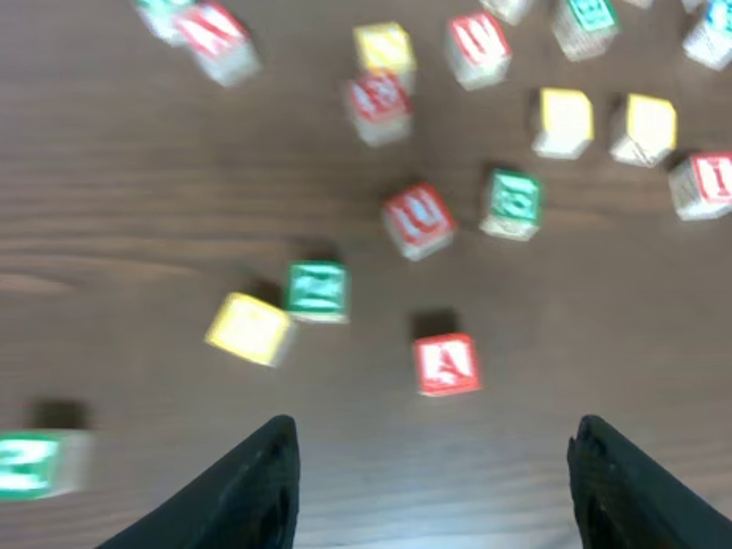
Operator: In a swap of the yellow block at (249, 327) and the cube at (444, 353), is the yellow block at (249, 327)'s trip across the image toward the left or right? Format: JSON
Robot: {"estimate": "right"}
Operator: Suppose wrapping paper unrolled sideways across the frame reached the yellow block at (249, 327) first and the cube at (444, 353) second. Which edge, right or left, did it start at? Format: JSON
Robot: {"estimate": "left"}
